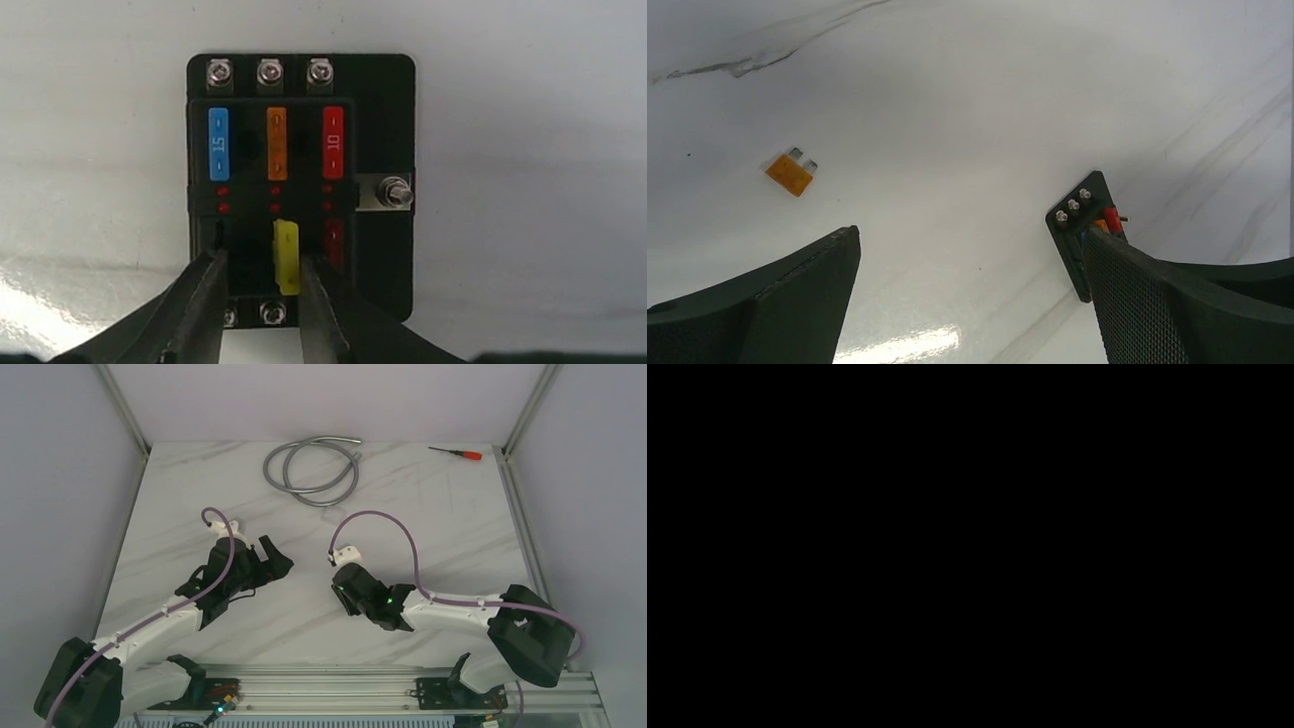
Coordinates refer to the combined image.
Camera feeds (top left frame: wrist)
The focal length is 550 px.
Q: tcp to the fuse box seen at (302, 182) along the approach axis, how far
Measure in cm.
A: 1.4 cm
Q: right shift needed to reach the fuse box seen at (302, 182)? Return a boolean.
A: true
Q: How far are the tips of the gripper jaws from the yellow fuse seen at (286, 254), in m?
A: 0.012 m
